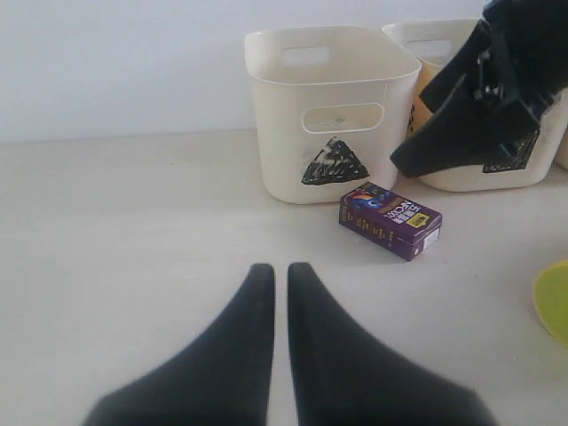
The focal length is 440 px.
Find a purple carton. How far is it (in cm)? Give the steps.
Location: (395, 222)
Endpoints: (343, 196), (434, 242)
Size in pixels = sqrt((434 - 343)**2 + (242 - 196)**2) = 102 px
Actual size ~ 9.5 cm
Distance = focal length * actual size / size in pixels = 440 * 9.5 / 102 = 41.0 cm
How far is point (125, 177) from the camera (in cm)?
55.3
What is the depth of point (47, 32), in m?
0.579
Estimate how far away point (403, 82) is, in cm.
41.2
